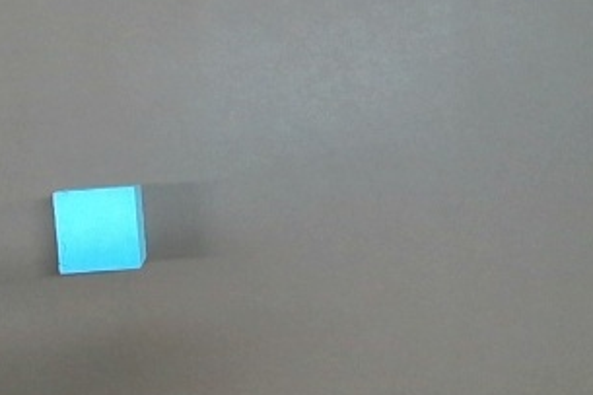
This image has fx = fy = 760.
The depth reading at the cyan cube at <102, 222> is 539 millimeters.
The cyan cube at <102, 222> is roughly 63 millimeters across.
